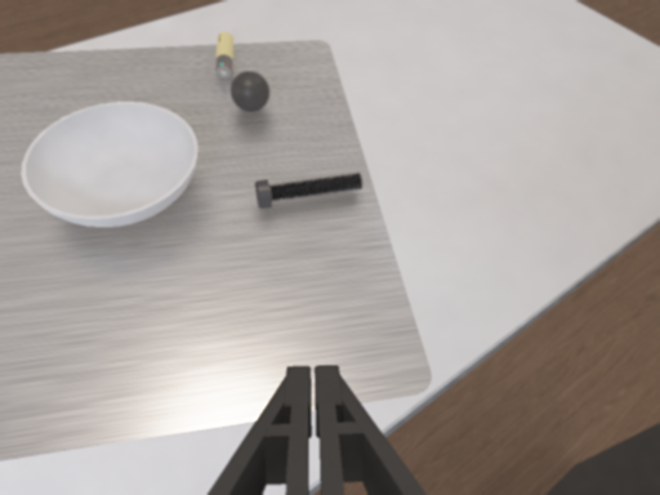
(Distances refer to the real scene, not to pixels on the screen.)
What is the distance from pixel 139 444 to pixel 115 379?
49 millimetres

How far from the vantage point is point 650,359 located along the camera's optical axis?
1378 mm

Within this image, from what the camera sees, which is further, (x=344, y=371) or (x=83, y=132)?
(x=83, y=132)

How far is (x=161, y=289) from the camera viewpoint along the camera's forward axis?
1.234ft

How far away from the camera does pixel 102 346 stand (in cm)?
34.7

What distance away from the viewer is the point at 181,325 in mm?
359

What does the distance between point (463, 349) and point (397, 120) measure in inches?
10.18

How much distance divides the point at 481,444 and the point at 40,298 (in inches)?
44.37

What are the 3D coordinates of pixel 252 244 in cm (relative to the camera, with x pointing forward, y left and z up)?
(40.6, 6.5, 0.3)

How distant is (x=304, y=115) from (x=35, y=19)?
2.293 m

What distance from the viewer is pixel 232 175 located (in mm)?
451

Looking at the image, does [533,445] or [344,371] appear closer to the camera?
[344,371]

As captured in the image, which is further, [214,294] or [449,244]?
[449,244]

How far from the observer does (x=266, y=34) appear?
592mm

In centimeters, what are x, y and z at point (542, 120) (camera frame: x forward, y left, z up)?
(52.6, -22.8, 13.7)

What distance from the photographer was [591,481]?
36.53 inches

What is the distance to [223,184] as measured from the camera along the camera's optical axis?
0.443 meters
